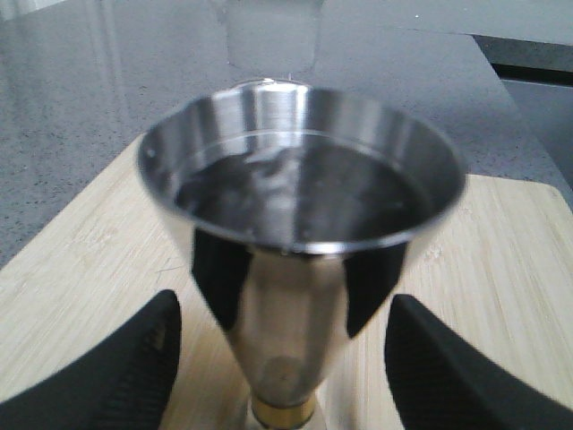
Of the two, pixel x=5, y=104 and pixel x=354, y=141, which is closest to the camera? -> Should be pixel x=354, y=141.
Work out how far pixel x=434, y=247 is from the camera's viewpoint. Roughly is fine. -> 224 mm from the camera.
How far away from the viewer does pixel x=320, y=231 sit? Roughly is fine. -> Approximately 108 mm.
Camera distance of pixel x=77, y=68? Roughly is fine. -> Close to 450 mm.
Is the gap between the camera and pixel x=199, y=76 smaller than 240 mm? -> no
